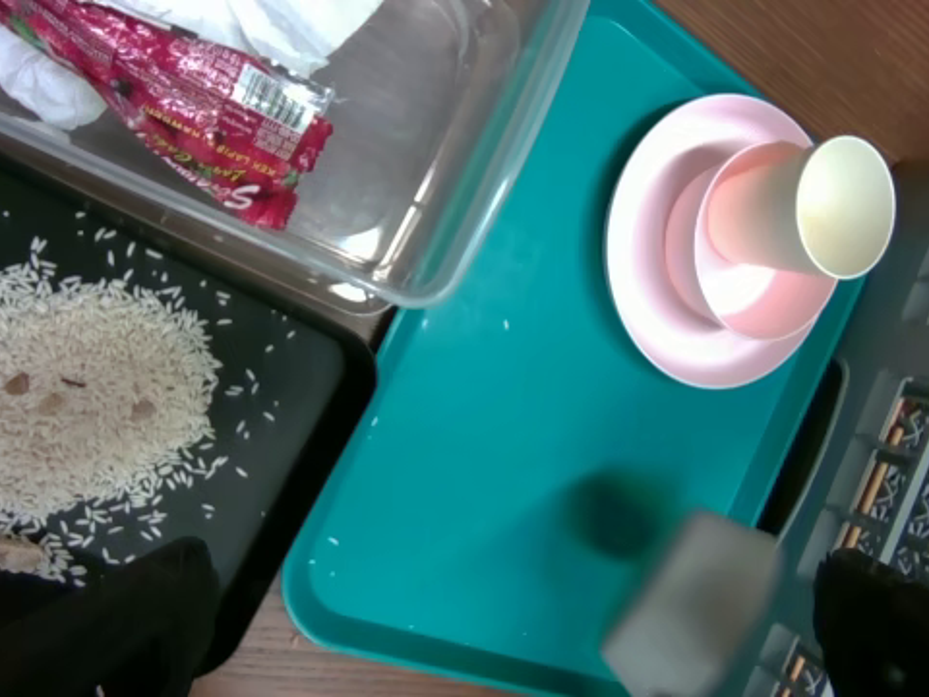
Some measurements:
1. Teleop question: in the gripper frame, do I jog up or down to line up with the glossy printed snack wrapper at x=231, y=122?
up
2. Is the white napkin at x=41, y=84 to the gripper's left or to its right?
left
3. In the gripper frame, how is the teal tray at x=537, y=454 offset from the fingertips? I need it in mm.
11 right / 160 down / 255 forward
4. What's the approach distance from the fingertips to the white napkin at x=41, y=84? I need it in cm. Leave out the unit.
20.7
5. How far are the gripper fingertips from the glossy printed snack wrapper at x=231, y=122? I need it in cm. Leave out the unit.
25.3
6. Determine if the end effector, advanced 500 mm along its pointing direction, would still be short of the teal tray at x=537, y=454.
No.
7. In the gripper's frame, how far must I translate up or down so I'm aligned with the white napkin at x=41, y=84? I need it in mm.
58 up
